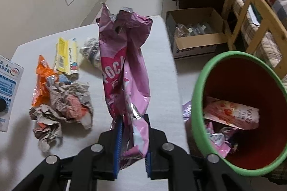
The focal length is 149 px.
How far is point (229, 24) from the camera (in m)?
0.649
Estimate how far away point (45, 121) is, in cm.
22.0
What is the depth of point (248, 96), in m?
0.303
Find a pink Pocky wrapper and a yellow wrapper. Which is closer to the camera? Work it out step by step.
Pink Pocky wrapper: at (125, 80), depth ~ 11.3 cm
Yellow wrapper: at (67, 57), depth ~ 31.7 cm
Compare the depths: 11.3 < 31.7
Answer: pink Pocky wrapper
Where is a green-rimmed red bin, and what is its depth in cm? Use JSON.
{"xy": [244, 114], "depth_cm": 29.0}
